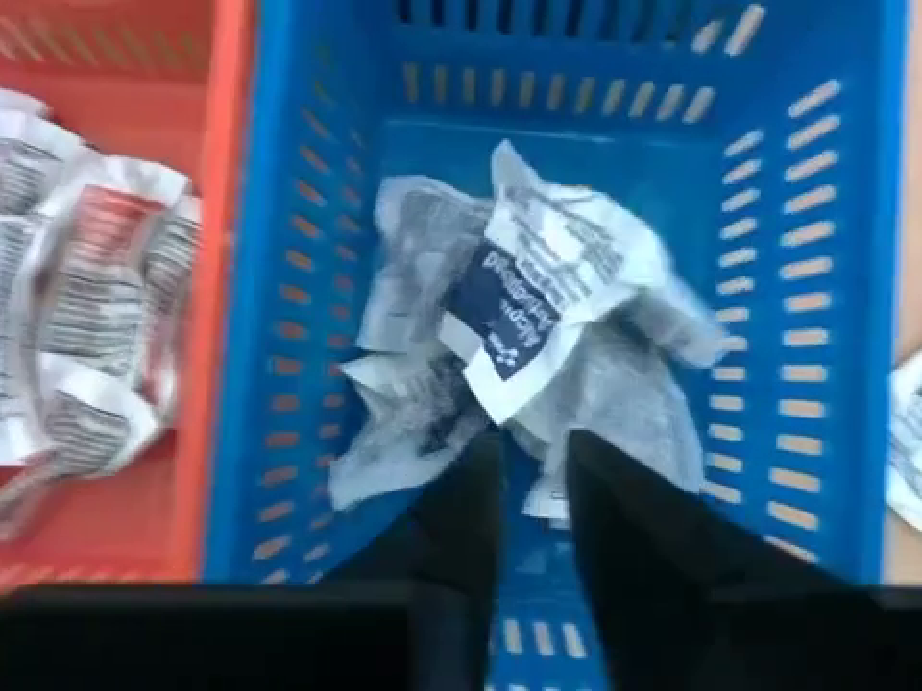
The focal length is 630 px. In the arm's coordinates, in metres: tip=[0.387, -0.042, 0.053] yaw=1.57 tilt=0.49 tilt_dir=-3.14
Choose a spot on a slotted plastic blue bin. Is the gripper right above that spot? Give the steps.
Slotted plastic blue bin: at (431, 152)
Where the gripper would land: (513, 448)
Offset right in the image ≈ -0.021 m
Offset up in the image ≈ 0.074 m
Image right, in the arm's axes = (cos(yaw), sin(yaw)) = (cos(1.57), sin(1.57)) = (0.001, 1.000)
Image up, in the arm's axes = (-sin(yaw), cos(yaw)) = (-1.000, 0.001)
Move = offset right × image right + offset up × image up = -0.021 × (0.001, 1.000) + 0.074 × (-1.000, 0.001) = (-0.074, -0.021) m
New position = tip + move = (0.387, -0.042) + (-0.074, -0.021) = (0.313, -0.063) m
Distance to move = √((-0.074)² + (-0.021)²) = 0.077 m
Lined up (within 0.02 m)? 0.077 ≥ 0.02, so no
